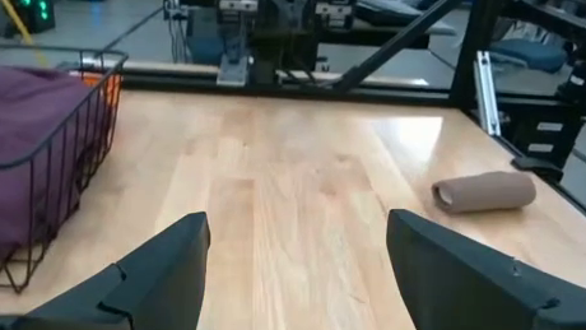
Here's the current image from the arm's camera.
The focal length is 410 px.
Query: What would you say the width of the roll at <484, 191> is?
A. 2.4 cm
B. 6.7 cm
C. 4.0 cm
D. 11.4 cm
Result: C
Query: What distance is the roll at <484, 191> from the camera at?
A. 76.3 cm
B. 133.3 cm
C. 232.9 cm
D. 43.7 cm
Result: D
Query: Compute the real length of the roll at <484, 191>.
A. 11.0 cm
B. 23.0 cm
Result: A
